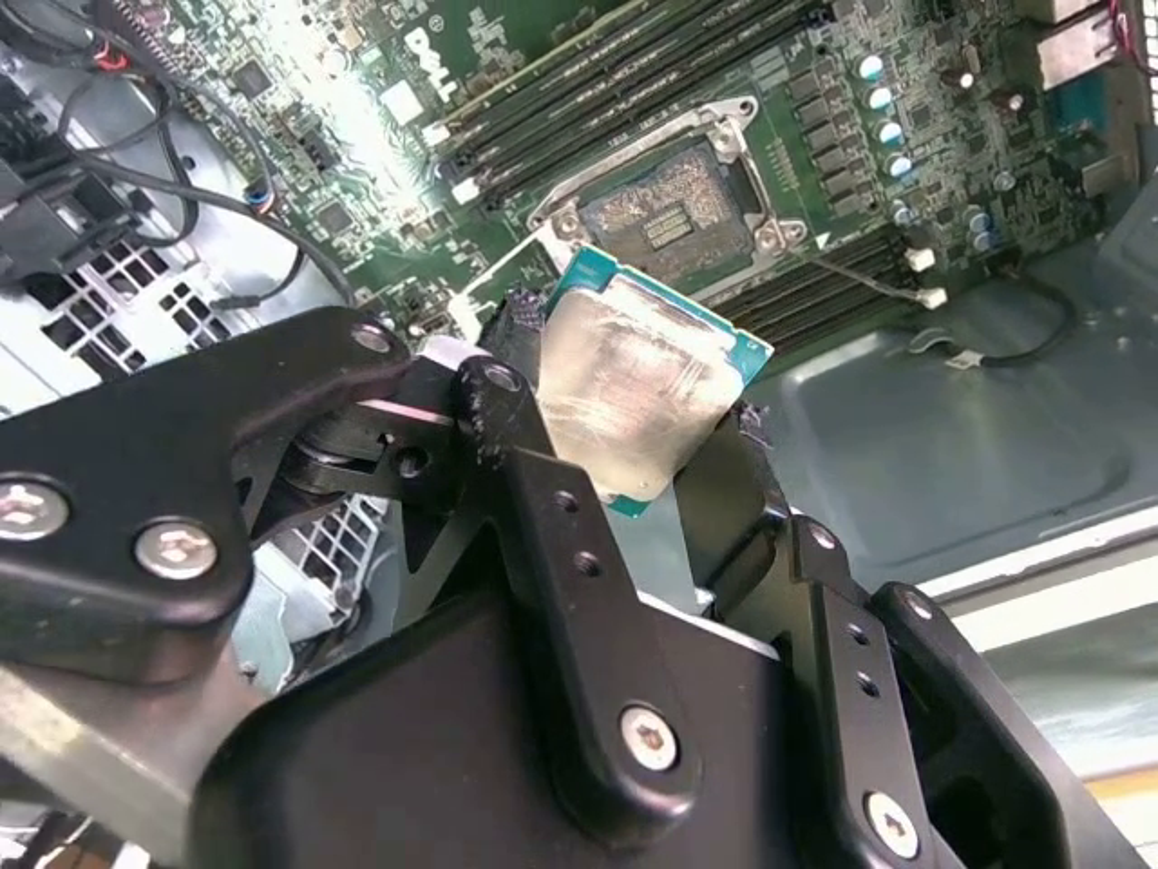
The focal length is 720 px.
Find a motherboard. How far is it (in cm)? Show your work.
Location: (737, 145)
Opposite edges: (277, 174), (1124, 174)
Size in pixels = 1124 − 277 = 847 px
Real size ≈ 32.8 cm
Depth = focal length × real size ÷ size in pixels = 720 × 32.8 ÷ 847 = 27.9 cm
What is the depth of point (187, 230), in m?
0.295
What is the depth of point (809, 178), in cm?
29.0
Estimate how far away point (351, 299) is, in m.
0.311
